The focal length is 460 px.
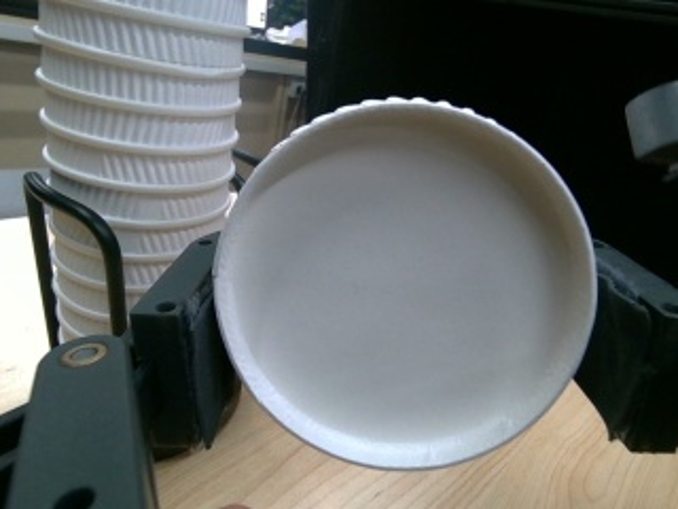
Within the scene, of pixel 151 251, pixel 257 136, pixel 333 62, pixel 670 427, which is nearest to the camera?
pixel 670 427

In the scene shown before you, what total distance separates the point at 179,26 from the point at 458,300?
0.453ft

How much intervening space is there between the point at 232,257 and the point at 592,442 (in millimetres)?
312

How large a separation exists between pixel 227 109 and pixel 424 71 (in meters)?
1.07

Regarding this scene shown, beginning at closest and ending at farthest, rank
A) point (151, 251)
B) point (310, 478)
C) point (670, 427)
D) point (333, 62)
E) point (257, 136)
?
point (670, 427), point (151, 251), point (310, 478), point (333, 62), point (257, 136)

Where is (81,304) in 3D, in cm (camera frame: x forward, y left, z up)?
(20.3, 11.3, -2.2)

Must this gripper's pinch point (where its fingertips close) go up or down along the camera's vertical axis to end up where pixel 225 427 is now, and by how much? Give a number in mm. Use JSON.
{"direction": "down", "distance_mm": 88}

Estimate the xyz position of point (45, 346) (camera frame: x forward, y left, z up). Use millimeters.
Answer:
(284, 180, -57)

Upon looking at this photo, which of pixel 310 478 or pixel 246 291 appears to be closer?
pixel 246 291

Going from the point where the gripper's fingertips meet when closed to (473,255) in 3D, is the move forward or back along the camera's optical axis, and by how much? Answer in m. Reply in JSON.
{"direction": "back", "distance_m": 0.028}

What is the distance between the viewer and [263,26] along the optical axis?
1973mm

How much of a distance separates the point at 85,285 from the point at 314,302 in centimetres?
15.1

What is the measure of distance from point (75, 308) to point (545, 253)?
198 millimetres

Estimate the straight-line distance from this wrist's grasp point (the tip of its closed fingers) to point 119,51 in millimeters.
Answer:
125

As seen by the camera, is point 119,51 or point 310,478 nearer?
point 119,51

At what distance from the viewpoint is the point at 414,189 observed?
84 mm

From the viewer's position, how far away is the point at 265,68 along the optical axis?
5.847ft

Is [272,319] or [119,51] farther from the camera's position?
[119,51]

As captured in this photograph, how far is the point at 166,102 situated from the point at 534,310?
0.15m

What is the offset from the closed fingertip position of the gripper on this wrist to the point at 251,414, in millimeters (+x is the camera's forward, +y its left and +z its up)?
(153, 62, -85)

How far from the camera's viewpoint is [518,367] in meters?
0.08

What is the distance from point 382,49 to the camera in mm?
1247

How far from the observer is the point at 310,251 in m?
0.09

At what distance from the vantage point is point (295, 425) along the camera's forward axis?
8.0 cm

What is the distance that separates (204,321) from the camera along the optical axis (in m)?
0.08

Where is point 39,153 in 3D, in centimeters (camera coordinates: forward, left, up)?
(136.6, 88.5, 29.8)

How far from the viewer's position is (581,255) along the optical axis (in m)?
0.08
